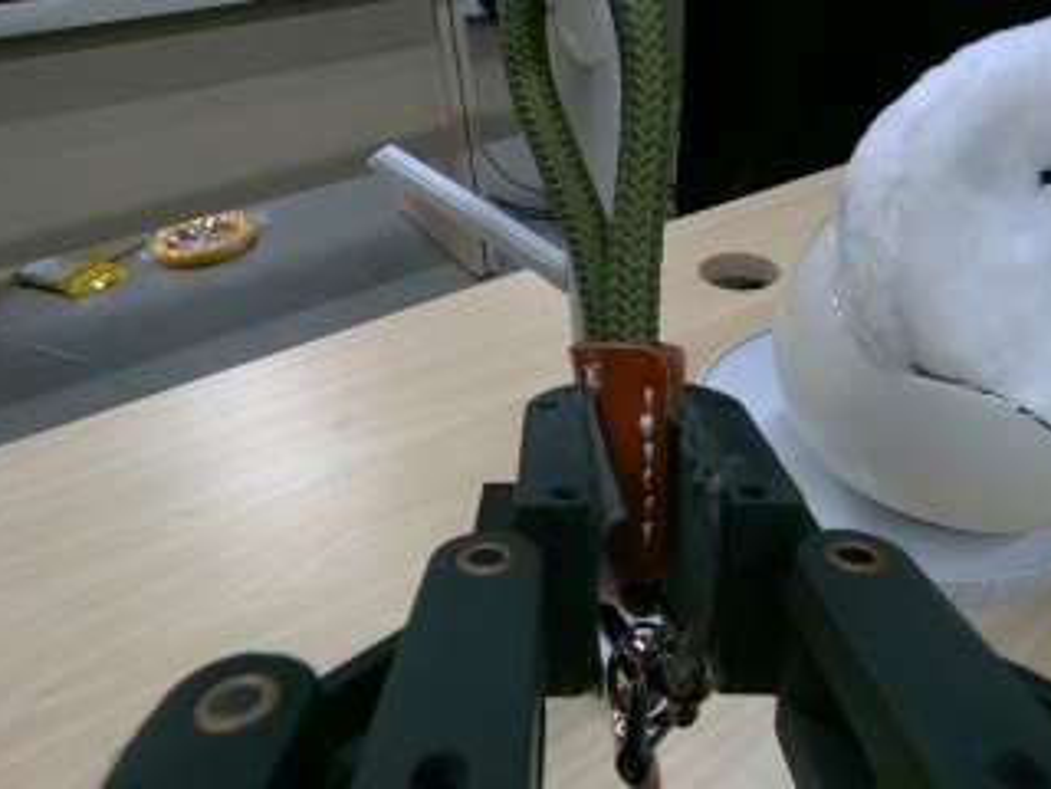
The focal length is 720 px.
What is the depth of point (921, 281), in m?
0.194
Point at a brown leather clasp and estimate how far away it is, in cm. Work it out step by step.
Position in the image: (628, 376)
Endpoints: (628, 346), (628, 583)
Span in pixels = 583 − 346 = 237 px
Actual span ≈ 3.3 cm
Distance = focal length × actual span ÷ span in pixels = 720 × 3.3 ÷ 237 = 10.0 cm
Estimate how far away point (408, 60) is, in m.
1.408
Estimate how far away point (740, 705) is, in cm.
22.3
